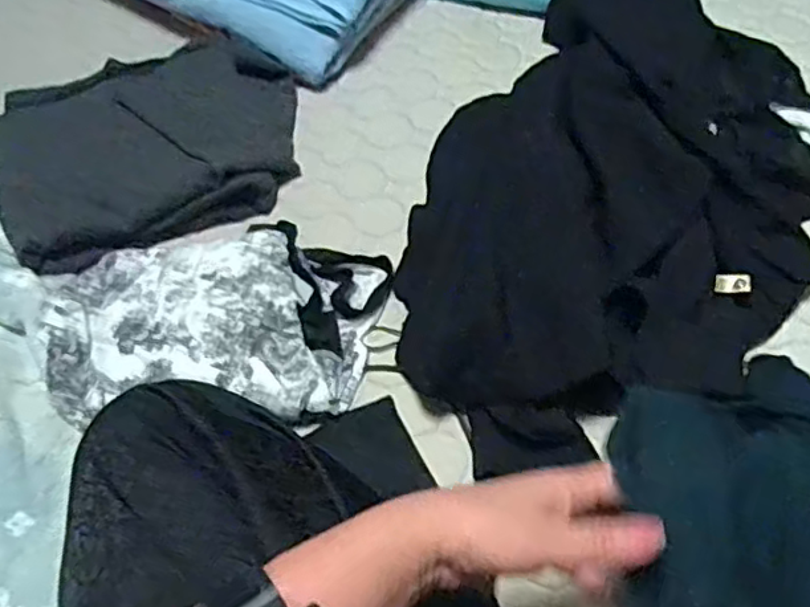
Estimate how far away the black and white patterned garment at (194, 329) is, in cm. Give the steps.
Edge pixels: (39, 317), (383, 306)
Physical size ≈ 30.0 cm
Size in pixels = √((383 - 39)² + (317 - 306)²) = 344 px
Focal length ≈ 740 px
Distance from the camera = focal length · physical size / size in pixels = 740 · 30.0 / 344 = 64.5 cm
